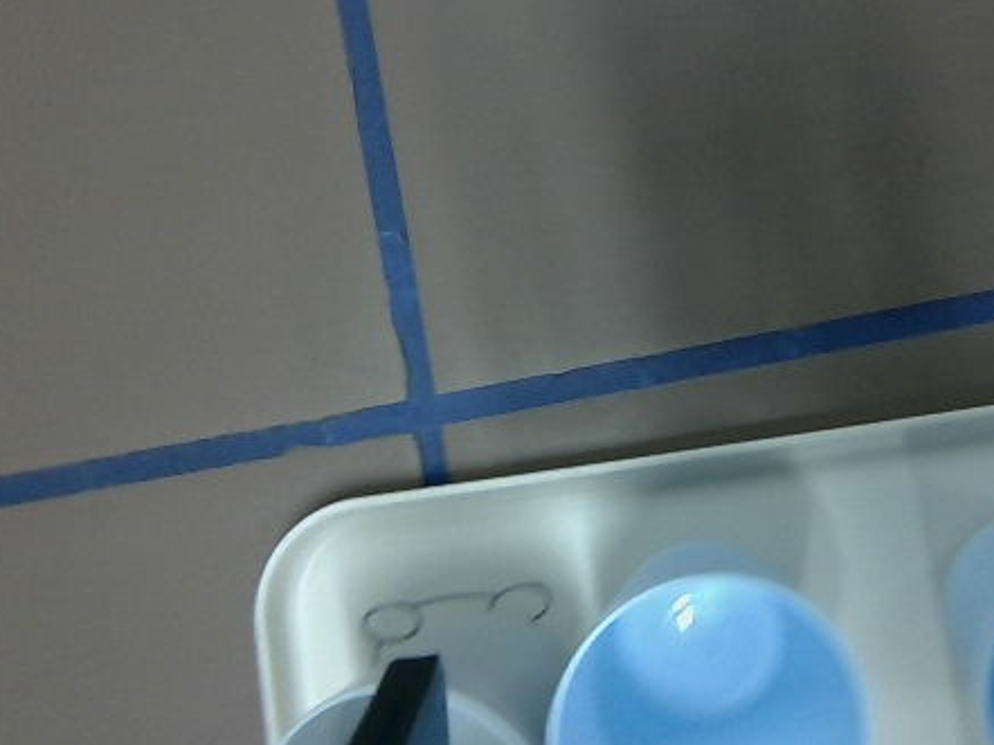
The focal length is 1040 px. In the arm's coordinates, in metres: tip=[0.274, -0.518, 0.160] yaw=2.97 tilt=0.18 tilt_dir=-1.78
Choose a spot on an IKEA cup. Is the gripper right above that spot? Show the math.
IKEA cup: pixel (707, 710)
Spot straight below the gripper: (699, 528)
Error right in the picture ≈ 0.001 m
Error up in the picture ≈ -0.051 m
Picture right, in the arm's axes = (cos(yaw), sin(yaw)) = (cos(2.97), sin(2.97)) = (-0.985, 0.171)
Picture up, in the arm's axes = (-sin(yaw), cos(yaw)) = (-0.171, -0.985)
Move = error right × picture right + error up × picture up = 0.001 × (-0.985, 0.171) + (-0.051) × (-0.171, -0.985) = (0.008, 0.050) m
Goal = tip + move = (0.274, -0.518) + (0.008, 0.050) = (0.282, -0.468) m
Distance to move = √(0.008² + 0.050²) = 0.051 m
Lined up (within 0.02 m)? 0.051 ≥ 0.02, so no
